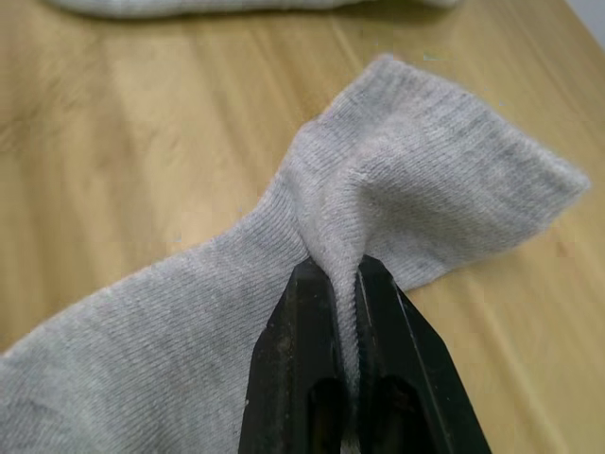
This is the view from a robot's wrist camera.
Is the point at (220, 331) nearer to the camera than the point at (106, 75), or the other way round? the point at (220, 331)
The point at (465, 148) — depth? ~0.089 m
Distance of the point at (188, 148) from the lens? ~0.127 m
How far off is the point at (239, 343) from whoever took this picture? ~0.086 m
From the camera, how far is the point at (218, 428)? ~0.078 m
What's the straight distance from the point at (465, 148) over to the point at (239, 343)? ~0.072 m
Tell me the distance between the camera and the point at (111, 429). ~0.072 m
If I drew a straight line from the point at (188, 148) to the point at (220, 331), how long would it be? ~0.069 m
